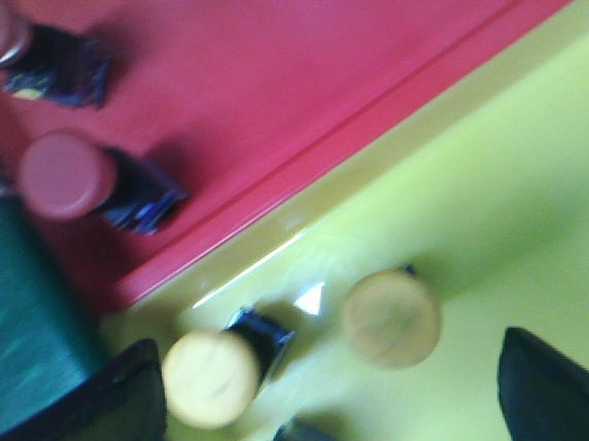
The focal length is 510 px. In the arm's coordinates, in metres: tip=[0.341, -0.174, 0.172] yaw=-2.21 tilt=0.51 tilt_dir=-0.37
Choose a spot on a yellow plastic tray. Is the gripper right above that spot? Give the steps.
Yellow plastic tray: pixel (516, 189)
Going straight down, the gripper lands at: (368, 344)
Error right in the picture: about 0.072 m
Error up in the picture: about 0.071 m
Picture right, in the arm's axes = (cos(yaw), sin(yaw)) = (cos(-2.21), sin(-2.21)) = (-0.597, -0.803)
Picture up, in the arm's axes = (-sin(yaw), cos(yaw)) = (0.803, -0.597)
Move = error right * picture right + error up * picture up = 0.072 * (-0.597, -0.803) + 0.071 * (0.803, -0.597) = (0.014, -0.100) m
Goal = tip + move = (0.341, -0.174) + (0.014, -0.100) = (0.355, -0.274) m
Distance to move = sqrt(0.014^2 + (-0.100)^2) = 0.101 m
Lined up (within 0.02 m)? 0.101 >= 0.02, so no
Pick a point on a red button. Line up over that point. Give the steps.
Red button: pixel (67, 175)
Going straight down, the gripper lands at: (368, 344)
Error right in the picture: about -0.121 m
Error up in the picture: about 0.071 m
Picture right, in the arm's axes = (cos(yaw), sin(yaw)) = (cos(-2.21), sin(-2.21)) = (-0.597, -0.803)
Picture up, in the arm's axes = (-sin(yaw), cos(yaw)) = (0.803, -0.597)
Move = error right * picture right + error up * picture up = -0.121 * (-0.597, -0.803) + 0.071 * (0.803, -0.597) = (0.129, 0.055) m
Goal = tip + move = (0.341, -0.174) + (0.129, 0.055) = (0.470, -0.119) m
Distance to move = sqrt(0.129^2 + 0.055^2) = 0.140 m
Lined up already (within 0.02 m)? 0.140 >= 0.02, so no
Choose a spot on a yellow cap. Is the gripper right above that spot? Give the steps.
Yellow cap: pixel (211, 372)
Going straight down, the gripper lands at: (368, 344)
Error right in the picture: about -0.062 m
Error up in the picture: about -0.010 m
Picture right, in the arm's axes = (cos(yaw), sin(yaw)) = (cos(-2.21), sin(-2.21)) = (-0.597, -0.803)
Picture up, in the arm's axes = (-sin(yaw), cos(yaw)) = (0.803, -0.597)
Move = error right * picture right + error up * picture up = -0.062 * (-0.597, -0.803) + (-0.010) * (0.803, -0.597) = (0.029, 0.056) m
Goal = tip + move = (0.341, -0.174) + (0.029, 0.056) = (0.370, -0.118) m
Distance to move = sqrt(0.029^2 + 0.056^2) = 0.063 m
Lined up (within 0.02 m)? 0.063 >= 0.02, so no
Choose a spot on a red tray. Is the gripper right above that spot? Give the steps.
Red tray: pixel (250, 97)
Going straight down, the gripper lands at: (368, 344)
Error right in the picture: about -0.067 m
Error up in the picture: about 0.130 m
Picture right, in the arm's axes = (cos(yaw), sin(yaw)) = (cos(-2.21), sin(-2.21)) = (-0.597, -0.803)
Picture up, in the arm's axes = (-sin(yaw), cos(yaw)) = (0.803, -0.597)
Move = error right * picture right + error up * picture up = -0.067 * (-0.597, -0.803) + 0.130 * (0.803, -0.597) = (0.144, -0.024) m
Goal = tip + move = (0.341, -0.174) + (0.144, -0.024) = (0.485, -0.198) m
Distance to move = sqrt(0.144^2 + (-0.024)^2) = 0.146 m
Lined up (within 0.02 m)? 0.146 >= 0.02, so no
